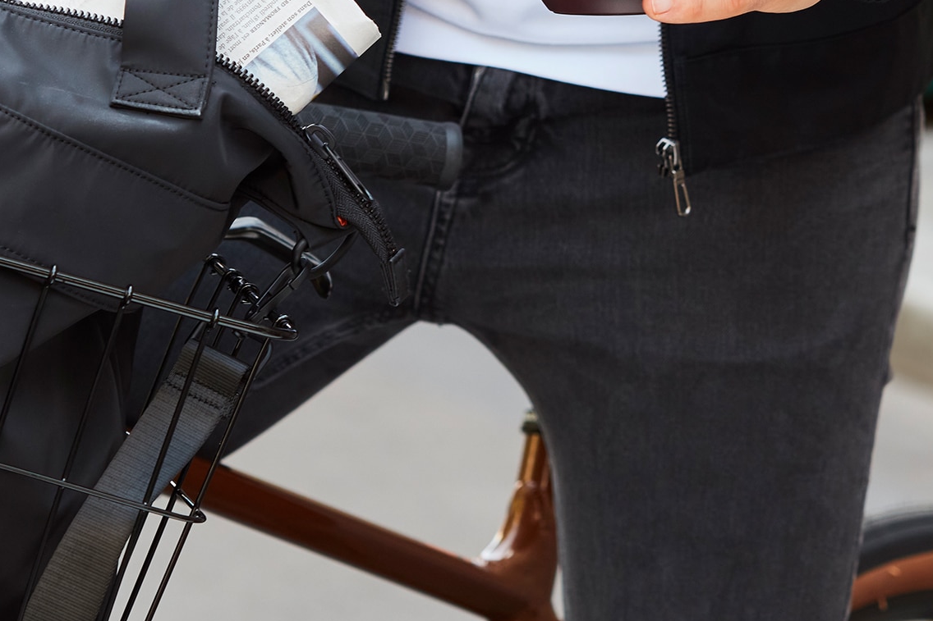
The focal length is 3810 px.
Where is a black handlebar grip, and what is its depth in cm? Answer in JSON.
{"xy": [392, 144], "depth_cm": 169.0}
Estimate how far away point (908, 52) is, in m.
1.911
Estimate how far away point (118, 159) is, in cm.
152.5
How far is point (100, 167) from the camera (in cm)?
152.3
